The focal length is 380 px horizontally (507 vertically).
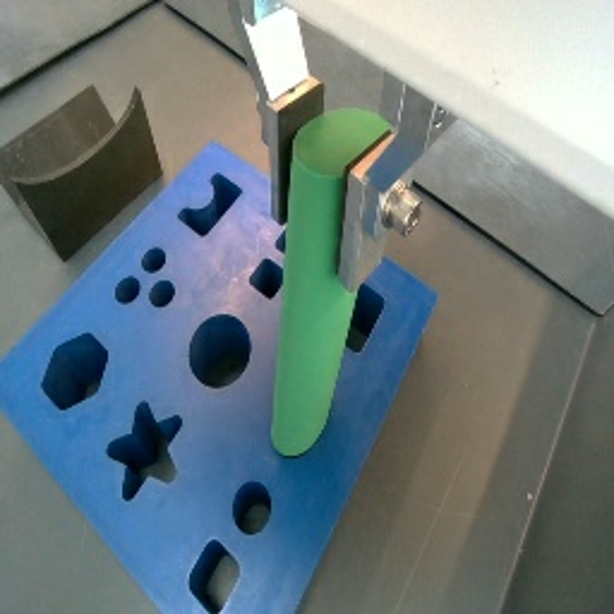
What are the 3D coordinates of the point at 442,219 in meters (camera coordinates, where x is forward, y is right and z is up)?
(0.380, 0.145, 0.069)

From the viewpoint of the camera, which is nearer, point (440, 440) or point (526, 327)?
point (440, 440)

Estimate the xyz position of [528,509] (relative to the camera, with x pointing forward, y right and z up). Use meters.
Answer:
(0.267, 0.165, -0.108)

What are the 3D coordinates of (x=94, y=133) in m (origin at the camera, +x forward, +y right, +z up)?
(0.410, -0.226, 0.146)

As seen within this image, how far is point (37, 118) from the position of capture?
438mm

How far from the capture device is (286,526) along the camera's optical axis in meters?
0.215

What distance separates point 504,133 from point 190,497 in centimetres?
21.2

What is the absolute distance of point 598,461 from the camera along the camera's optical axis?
0.244 m

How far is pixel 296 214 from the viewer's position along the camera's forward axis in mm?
132

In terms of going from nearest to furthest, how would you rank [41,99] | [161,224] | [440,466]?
[440,466] → [161,224] → [41,99]

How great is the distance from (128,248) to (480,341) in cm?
29.9

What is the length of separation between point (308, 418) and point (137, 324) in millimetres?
139

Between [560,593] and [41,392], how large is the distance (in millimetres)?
333

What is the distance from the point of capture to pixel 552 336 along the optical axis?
1.067ft

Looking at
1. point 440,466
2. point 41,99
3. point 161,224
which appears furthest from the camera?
point 41,99

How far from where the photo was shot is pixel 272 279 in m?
0.304

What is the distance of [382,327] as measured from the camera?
27.0 centimetres

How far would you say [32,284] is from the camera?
0.342 meters

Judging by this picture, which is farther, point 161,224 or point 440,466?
point 161,224

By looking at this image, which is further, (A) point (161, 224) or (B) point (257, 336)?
(A) point (161, 224)

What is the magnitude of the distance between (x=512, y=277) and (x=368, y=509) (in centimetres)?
21.7

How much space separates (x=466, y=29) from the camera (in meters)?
0.069

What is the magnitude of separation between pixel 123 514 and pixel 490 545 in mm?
240
